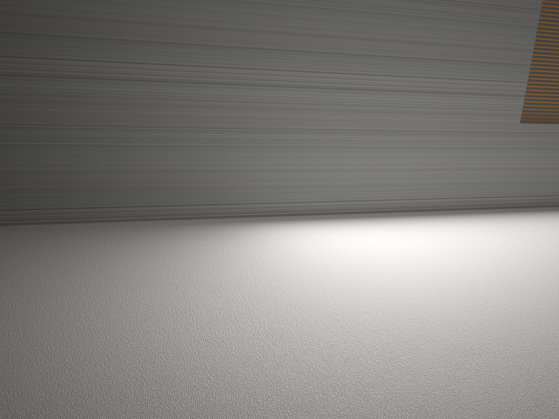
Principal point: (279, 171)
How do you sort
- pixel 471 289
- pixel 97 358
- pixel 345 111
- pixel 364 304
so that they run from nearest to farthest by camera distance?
pixel 97 358 → pixel 364 304 → pixel 471 289 → pixel 345 111

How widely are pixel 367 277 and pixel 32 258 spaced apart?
5.53ft

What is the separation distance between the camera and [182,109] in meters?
2.90

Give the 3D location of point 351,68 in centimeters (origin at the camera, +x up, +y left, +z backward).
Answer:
(66, -46, -311)

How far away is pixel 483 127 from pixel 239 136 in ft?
5.85

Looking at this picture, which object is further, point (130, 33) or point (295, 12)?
point (295, 12)

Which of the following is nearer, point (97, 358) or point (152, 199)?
point (97, 358)

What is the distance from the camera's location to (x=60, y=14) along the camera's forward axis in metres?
2.60

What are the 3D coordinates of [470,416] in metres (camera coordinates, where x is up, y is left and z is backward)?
(-0.78, -0.61, -1.53)

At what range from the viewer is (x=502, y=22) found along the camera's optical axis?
3312mm

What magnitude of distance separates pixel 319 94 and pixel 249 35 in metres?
0.58

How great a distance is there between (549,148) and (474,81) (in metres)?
0.90

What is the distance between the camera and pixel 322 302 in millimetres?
2170

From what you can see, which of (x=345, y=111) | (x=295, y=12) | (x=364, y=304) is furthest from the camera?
(x=345, y=111)

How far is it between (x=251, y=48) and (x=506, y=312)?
1.97m

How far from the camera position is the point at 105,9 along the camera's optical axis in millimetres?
2654

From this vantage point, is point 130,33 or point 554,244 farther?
point 554,244

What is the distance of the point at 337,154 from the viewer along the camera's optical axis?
128 inches

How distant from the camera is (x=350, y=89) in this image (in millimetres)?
3149

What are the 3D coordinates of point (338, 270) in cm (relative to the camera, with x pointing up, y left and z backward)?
(-52, -31, -250)

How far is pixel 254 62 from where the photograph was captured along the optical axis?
9.65ft

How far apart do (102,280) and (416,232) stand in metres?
1.92

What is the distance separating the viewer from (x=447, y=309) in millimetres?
2176
